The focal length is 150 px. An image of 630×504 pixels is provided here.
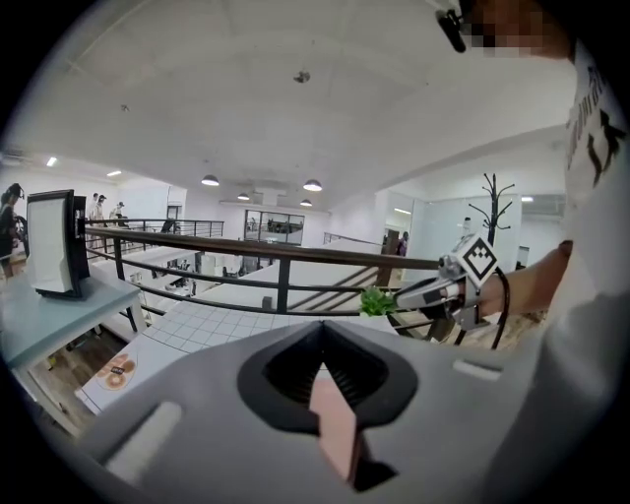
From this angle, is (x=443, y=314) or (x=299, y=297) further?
(x=299, y=297)

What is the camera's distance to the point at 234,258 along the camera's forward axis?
690.3 centimetres

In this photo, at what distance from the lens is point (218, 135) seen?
2.899m

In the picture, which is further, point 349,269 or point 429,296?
point 349,269

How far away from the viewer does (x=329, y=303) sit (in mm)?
2448

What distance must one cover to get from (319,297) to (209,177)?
14.286ft

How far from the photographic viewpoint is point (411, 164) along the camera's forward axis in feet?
5.876

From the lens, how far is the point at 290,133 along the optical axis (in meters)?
3.102

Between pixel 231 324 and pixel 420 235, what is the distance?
451.8cm

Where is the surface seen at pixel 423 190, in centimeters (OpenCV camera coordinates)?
(246.7, -135.0, 282.9)

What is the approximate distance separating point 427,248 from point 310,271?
3.225 metres

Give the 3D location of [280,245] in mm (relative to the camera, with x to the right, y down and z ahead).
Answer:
(-195, -19, 780)

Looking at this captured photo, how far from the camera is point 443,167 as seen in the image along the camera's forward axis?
55.46 inches

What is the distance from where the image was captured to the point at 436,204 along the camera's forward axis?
10.249ft

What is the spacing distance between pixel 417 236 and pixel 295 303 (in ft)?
11.817

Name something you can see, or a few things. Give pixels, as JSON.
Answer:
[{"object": "plate", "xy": [335, 428]}]

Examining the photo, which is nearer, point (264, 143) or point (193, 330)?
point (193, 330)

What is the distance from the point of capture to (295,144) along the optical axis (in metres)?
3.526
